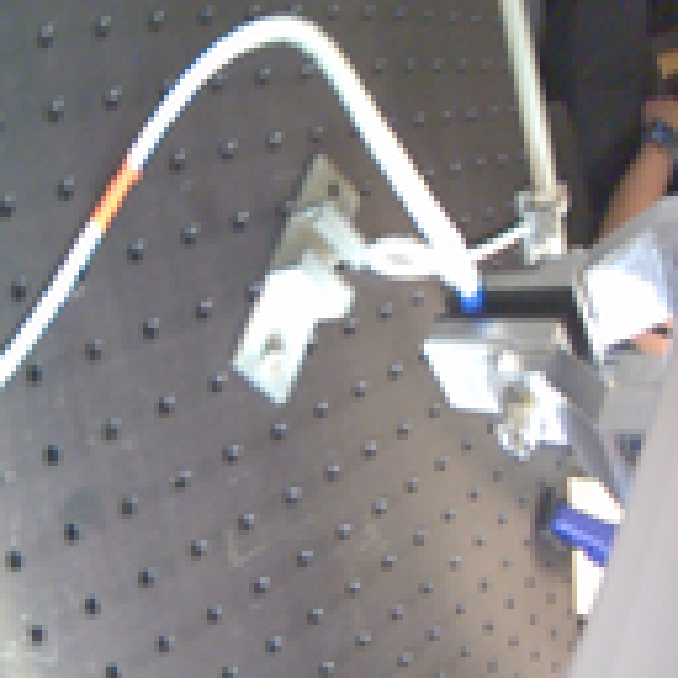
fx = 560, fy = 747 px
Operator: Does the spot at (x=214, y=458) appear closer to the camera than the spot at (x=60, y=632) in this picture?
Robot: nope
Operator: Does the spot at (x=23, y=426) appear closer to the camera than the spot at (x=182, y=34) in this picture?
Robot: yep
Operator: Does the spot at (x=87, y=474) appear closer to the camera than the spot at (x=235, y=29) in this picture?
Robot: yep
